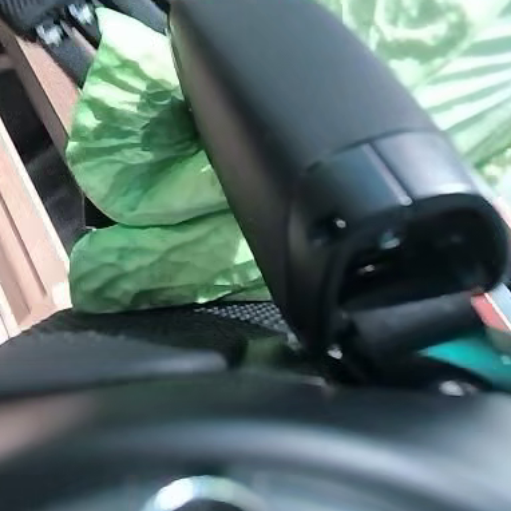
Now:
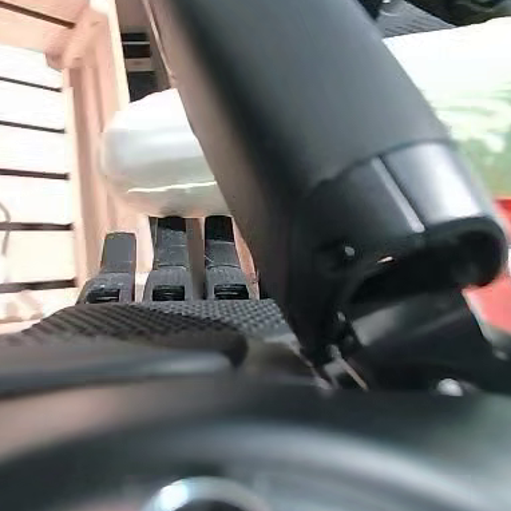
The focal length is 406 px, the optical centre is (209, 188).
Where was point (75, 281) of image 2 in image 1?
[0, 312]
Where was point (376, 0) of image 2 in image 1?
out of view
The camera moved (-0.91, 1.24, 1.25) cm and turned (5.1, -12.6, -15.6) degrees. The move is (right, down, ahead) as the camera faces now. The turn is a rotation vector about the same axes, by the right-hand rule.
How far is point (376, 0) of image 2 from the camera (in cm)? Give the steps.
In image 1: out of view, so can't triangulate
Depth ≈ 23.9 cm
